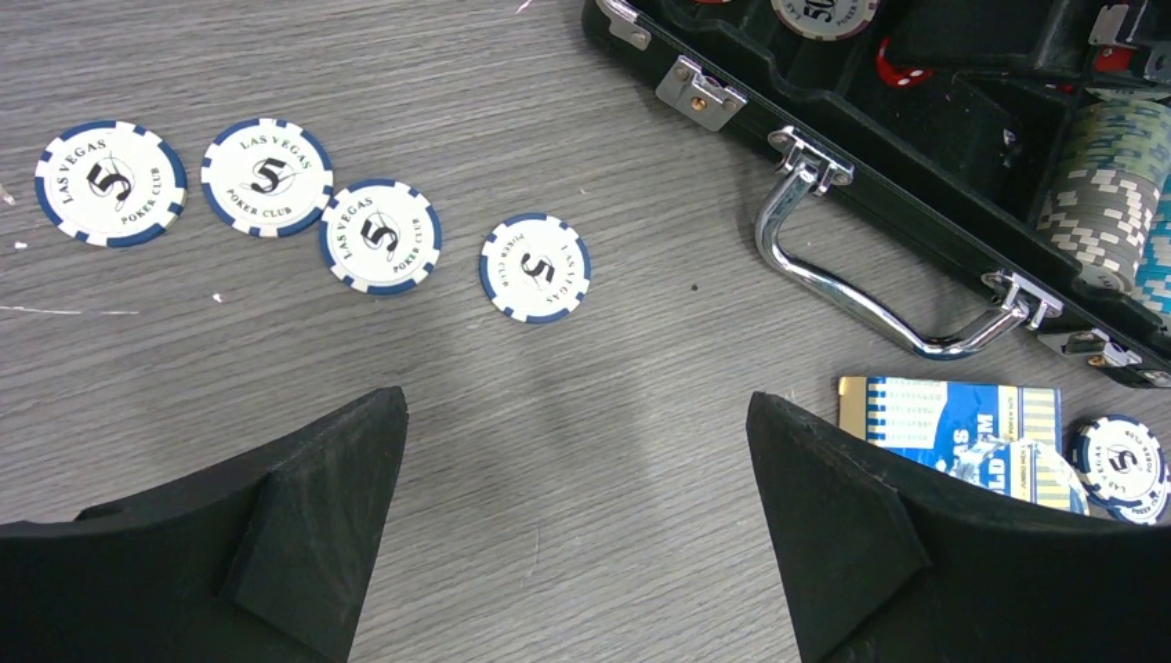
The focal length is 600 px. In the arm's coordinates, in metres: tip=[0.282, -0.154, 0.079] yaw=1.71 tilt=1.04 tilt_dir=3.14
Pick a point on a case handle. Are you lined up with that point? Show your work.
Case handle: pixel (811, 169)
Spot straight below the gripper: (532, 411)
Gap right in the image ~ 0.094 m
Gap up in the image ~ 0.085 m
Image right, in the arm's axes = (cos(yaw), sin(yaw)) = (cos(1.71), sin(1.71)) = (-0.139, 0.990)
Image up, in the arm's axes = (-sin(yaw), cos(yaw)) = (-0.990, -0.139)
Move = gap right * image right + gap up * image up = 0.094 * (-0.139, 0.990) + 0.085 * (-0.990, -0.139) = (-0.097, 0.081) m
Goal = tip + move = (0.282, -0.154) + (-0.097, 0.081) = (0.185, -0.073) m
Length of the move = sqrt((-0.097)**2 + 0.081**2) = 0.126 m
Lined up (within 0.02 m)? 0.126 >= 0.02, so no
